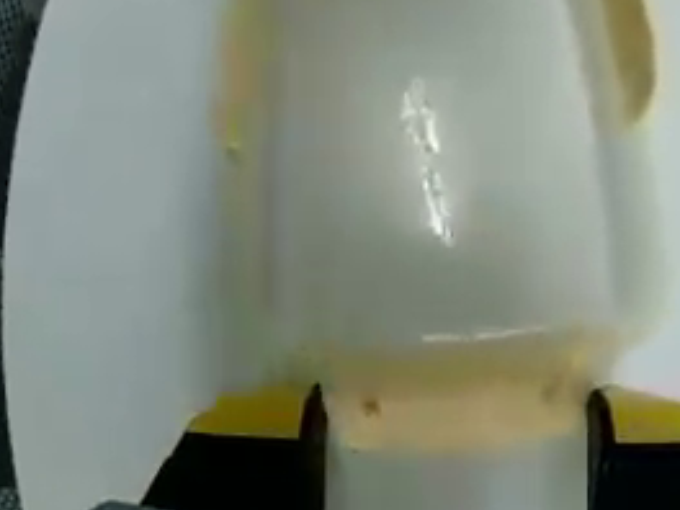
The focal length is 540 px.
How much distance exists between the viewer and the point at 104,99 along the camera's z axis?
16.0 cm

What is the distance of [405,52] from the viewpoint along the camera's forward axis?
5.54 inches

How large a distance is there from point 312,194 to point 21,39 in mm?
148

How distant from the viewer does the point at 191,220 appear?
14.9 cm

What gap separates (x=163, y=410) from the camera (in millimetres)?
142

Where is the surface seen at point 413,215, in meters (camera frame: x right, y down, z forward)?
(0.018, -0.010, 0.134)

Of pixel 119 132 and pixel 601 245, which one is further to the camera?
pixel 119 132

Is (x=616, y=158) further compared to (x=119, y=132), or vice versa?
(x=119, y=132)

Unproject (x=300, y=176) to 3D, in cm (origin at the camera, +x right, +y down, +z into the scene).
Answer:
(-1.0, -2.0, 14.0)

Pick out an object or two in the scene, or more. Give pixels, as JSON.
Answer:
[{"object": "clear plastic container", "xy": [436, 119]}]

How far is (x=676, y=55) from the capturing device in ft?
0.448

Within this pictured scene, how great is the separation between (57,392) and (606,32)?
0.197 meters

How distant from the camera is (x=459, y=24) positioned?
141 millimetres

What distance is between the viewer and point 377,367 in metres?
0.127

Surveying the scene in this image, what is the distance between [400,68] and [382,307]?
6.4 cm

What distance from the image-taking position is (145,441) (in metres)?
0.141

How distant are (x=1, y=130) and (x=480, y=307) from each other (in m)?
0.182
